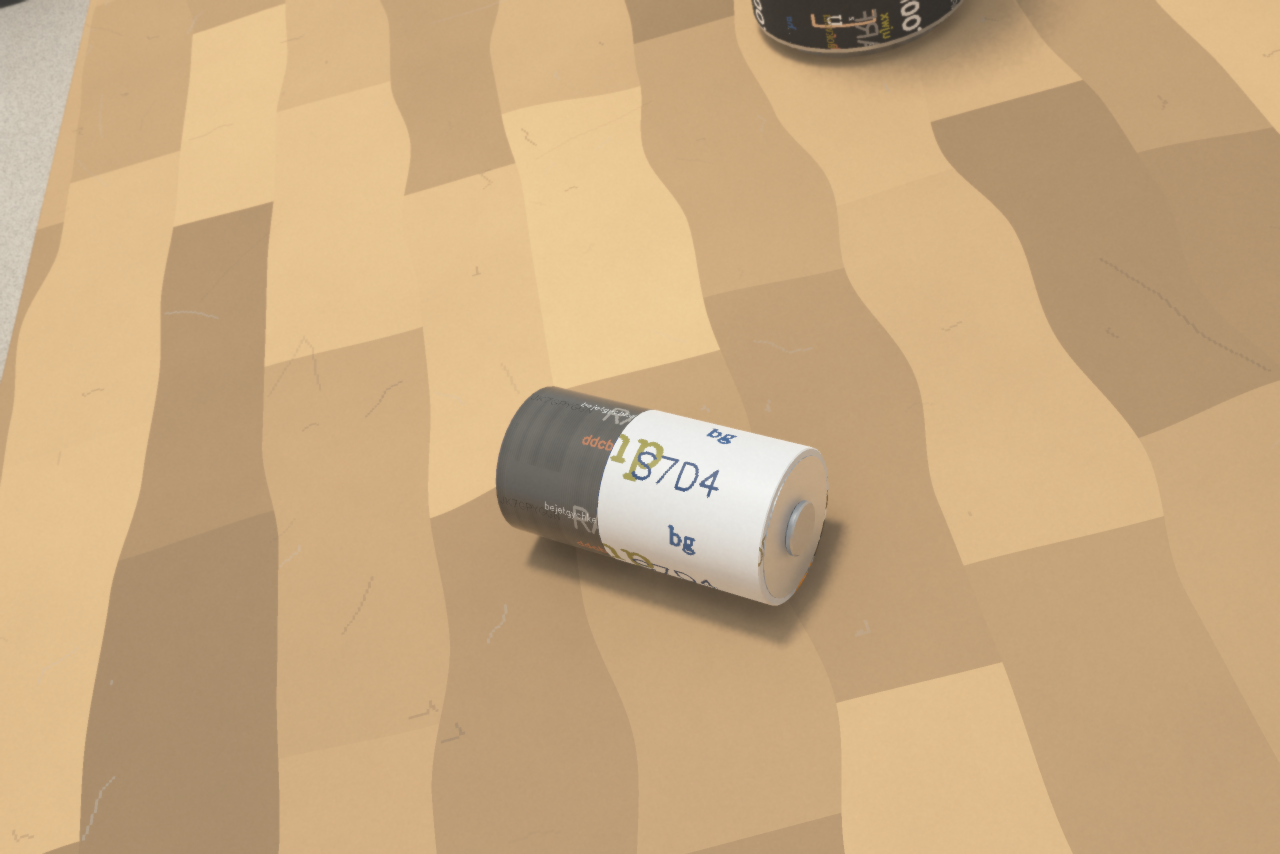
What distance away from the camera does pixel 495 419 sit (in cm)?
27.7

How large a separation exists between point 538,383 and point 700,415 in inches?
1.41

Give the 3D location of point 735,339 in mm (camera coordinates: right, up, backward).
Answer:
(19, 17, -277)

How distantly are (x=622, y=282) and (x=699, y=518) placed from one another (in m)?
0.090

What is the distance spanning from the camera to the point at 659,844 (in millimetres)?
208

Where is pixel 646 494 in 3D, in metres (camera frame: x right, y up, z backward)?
(0.001, -0.011, -0.224)

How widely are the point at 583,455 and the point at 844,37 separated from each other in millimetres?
145

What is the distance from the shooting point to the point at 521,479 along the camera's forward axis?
235 millimetres

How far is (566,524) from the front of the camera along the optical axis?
234 millimetres

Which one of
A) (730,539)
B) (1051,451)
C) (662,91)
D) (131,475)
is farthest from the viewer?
(662,91)

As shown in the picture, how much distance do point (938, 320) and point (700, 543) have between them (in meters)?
0.077

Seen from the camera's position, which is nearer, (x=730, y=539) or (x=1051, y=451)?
(x=730, y=539)

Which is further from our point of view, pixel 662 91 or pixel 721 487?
pixel 662 91

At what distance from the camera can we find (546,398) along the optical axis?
24.0 centimetres

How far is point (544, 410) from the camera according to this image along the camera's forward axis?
238 mm

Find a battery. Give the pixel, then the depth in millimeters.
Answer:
(664,492), 222 millimeters

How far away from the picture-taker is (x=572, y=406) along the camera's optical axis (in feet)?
0.779

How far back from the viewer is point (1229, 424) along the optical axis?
236 millimetres
